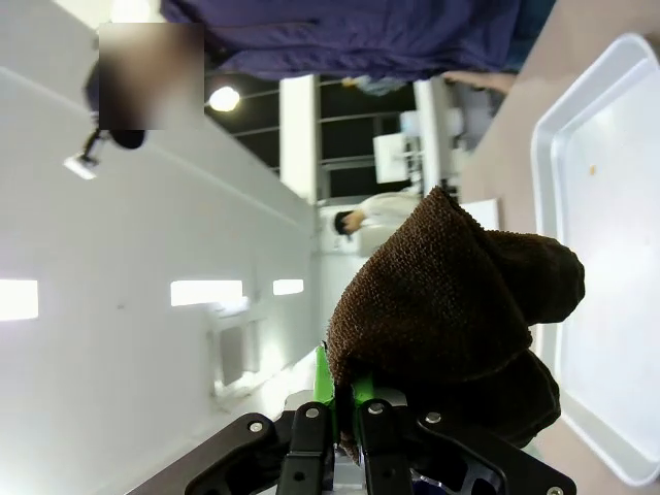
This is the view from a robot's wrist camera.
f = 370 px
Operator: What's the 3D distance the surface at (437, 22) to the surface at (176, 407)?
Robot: 2.658 m.
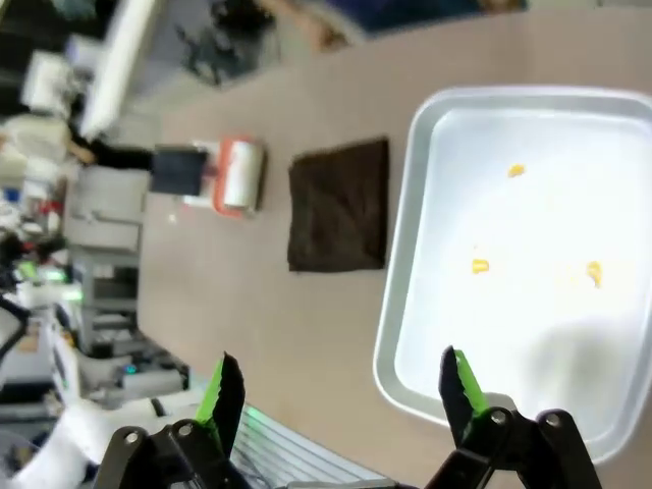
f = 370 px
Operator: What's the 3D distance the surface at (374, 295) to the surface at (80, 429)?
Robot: 0.600 m.
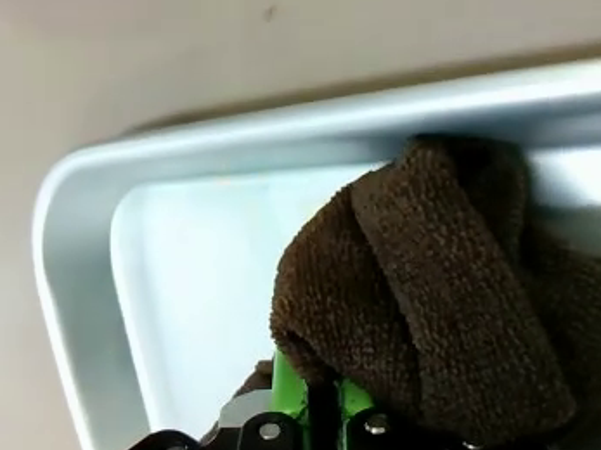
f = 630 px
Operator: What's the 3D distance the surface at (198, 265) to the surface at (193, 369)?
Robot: 0.042 m.
